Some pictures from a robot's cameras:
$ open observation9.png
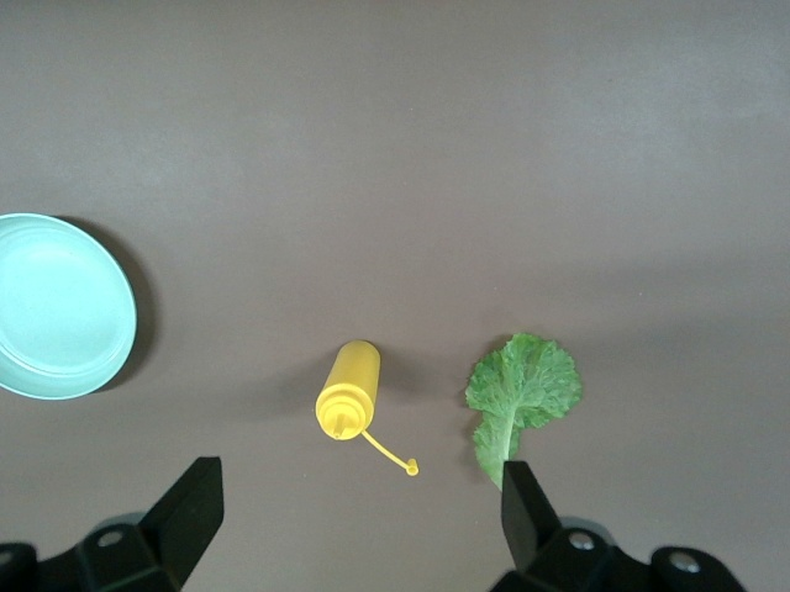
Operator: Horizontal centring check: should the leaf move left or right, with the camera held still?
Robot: Left.
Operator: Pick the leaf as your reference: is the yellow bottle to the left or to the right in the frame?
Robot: Left.
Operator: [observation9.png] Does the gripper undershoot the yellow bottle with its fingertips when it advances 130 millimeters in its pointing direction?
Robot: Yes.
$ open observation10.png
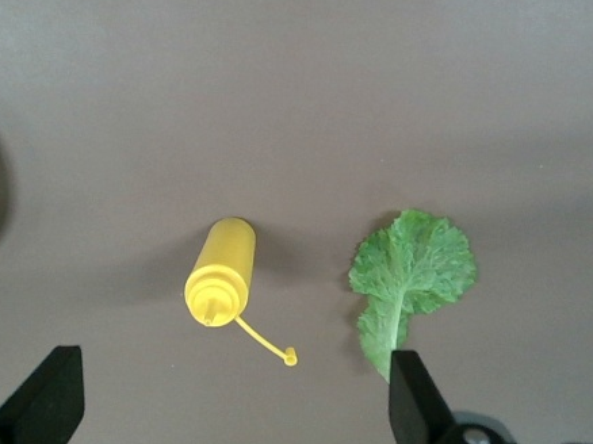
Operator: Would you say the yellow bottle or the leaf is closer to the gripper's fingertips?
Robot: The yellow bottle.
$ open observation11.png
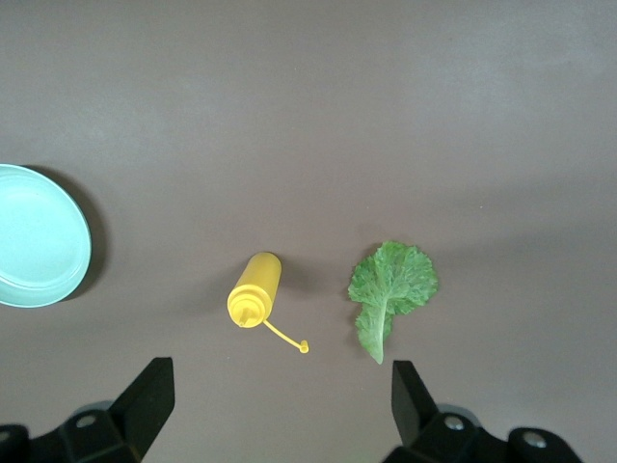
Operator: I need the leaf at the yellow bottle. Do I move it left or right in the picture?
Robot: Left.
